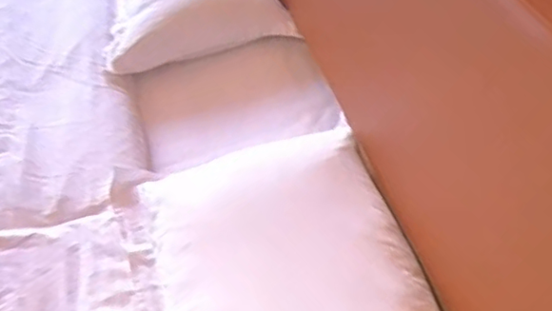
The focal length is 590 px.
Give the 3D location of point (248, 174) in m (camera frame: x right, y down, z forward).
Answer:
(-0.046, 0.032, 1.026)

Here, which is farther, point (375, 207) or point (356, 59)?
point (356, 59)

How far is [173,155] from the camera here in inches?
49.39

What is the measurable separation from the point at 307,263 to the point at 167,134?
496 millimetres

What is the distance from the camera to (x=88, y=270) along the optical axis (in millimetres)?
997

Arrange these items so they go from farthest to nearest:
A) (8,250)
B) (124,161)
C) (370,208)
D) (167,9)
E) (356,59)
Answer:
(167,9)
(356,59)
(124,161)
(8,250)
(370,208)

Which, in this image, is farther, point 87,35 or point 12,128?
point 87,35

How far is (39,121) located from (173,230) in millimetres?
438

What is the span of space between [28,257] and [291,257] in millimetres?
450

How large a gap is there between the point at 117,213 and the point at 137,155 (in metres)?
0.17

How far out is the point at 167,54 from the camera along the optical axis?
1412 mm

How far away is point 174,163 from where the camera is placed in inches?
49.04

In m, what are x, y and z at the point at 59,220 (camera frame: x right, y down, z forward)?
(-0.384, 0.114, 1.087)

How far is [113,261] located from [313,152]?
1.249ft

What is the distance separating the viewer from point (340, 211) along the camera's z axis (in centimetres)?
93.6

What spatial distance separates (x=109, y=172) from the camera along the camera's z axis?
43.77 inches

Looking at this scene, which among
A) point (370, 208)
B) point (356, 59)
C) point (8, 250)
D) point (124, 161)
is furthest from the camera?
point (356, 59)

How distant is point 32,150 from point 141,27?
41.9 centimetres

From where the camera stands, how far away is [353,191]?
3.092ft

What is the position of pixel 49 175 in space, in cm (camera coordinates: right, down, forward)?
(-42.1, 3.6, 113.1)

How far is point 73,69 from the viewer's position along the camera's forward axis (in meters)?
1.39

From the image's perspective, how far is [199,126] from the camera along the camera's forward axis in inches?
51.51
